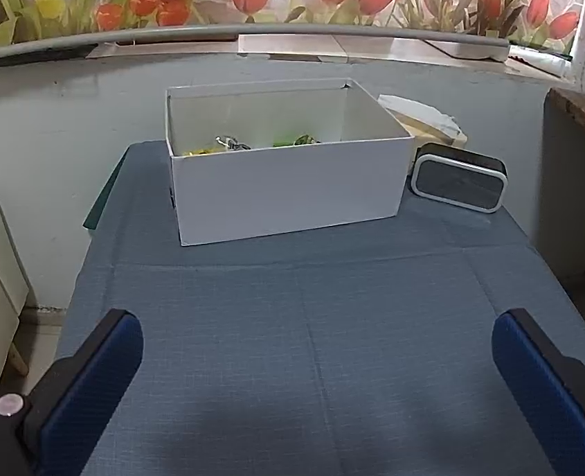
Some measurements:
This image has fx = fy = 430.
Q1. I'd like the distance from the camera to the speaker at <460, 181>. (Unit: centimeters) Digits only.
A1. 56.7

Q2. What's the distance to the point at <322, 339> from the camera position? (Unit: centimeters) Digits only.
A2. 40.6

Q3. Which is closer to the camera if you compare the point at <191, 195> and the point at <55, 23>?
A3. point at <191, 195>

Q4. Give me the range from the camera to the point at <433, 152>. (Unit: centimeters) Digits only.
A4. 57.2

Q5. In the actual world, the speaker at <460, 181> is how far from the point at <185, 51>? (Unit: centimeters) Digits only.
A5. 50.3

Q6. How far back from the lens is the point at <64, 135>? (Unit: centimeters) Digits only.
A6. 72.7

